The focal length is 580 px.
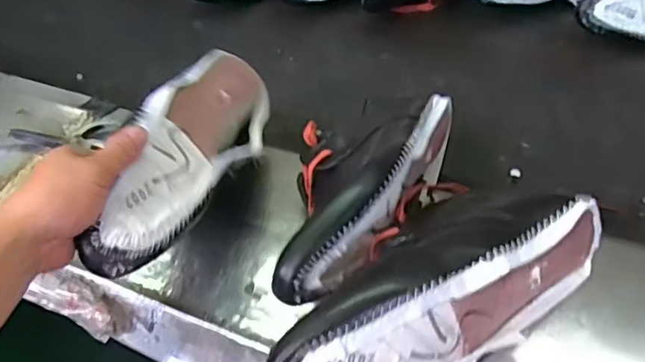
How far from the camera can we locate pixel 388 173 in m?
0.455

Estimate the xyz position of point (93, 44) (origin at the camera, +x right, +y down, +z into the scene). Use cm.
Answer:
(-33.9, -20.1, 83.0)

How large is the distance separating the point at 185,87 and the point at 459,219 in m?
0.267

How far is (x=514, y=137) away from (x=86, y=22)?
647 millimetres

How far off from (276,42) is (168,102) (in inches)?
16.35

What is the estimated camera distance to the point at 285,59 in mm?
822

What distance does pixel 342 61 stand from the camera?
2.726ft

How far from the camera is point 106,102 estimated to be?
701 millimetres

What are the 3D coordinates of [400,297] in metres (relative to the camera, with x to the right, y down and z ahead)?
(0.050, 0.076, 0.385)

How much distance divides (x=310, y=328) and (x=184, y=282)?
174 mm

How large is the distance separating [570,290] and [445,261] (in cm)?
13.7

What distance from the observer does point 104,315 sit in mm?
499

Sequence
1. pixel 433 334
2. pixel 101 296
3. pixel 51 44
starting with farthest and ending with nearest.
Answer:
pixel 51 44, pixel 101 296, pixel 433 334

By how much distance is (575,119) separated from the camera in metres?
0.697

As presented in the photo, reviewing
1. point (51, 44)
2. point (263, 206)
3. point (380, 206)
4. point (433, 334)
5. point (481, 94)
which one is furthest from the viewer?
point (51, 44)

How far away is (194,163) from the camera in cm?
47.2

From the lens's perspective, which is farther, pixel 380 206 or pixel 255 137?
pixel 255 137

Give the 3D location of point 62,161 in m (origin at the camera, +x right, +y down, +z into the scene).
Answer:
(-0.184, -0.014, 0.397)

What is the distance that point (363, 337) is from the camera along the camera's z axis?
0.381m

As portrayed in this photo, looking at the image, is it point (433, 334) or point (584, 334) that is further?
point (584, 334)

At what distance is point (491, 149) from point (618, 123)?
15.6 cm

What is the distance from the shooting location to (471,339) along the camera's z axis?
1.398ft

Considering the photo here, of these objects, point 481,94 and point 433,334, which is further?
point 481,94
